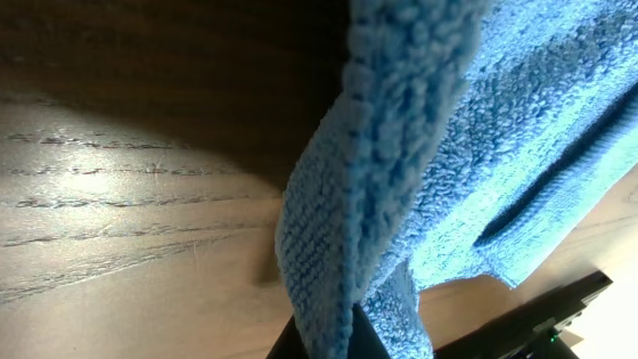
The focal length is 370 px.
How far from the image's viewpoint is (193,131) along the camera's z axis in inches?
3.18

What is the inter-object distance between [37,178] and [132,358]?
0.265 ft

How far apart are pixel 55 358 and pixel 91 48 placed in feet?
0.308

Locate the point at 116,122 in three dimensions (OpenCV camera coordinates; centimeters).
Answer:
(-3.9, -1.1, 7.2)

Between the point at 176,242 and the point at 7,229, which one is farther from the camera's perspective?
the point at 176,242

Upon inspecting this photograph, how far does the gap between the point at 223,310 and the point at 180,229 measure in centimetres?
4.8

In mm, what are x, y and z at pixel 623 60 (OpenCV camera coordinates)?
(110, -43, 131)

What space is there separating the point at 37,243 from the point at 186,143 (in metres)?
0.039

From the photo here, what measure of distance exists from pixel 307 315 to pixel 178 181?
0.043m

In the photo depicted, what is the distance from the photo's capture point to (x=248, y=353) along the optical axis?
0.163 metres

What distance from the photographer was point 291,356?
0.205ft

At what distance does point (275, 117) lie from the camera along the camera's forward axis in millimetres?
89

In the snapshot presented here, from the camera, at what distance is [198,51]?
7.1 cm

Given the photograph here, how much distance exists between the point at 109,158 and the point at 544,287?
1.430 feet

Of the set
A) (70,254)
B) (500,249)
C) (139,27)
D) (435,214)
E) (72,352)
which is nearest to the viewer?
(139,27)

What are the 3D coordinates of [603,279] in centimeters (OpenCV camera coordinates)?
(39.6, 13.9, 50.0)

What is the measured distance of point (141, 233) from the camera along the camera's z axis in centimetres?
9.2

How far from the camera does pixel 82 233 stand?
0.084 meters

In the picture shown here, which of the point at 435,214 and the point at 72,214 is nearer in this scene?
the point at 72,214

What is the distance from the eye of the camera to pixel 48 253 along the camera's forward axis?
0.083m

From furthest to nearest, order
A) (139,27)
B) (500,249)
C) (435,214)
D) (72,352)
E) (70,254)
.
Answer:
(500,249)
(435,214)
(72,352)
(70,254)
(139,27)

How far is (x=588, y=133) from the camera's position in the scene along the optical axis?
16.7cm

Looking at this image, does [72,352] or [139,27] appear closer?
[139,27]
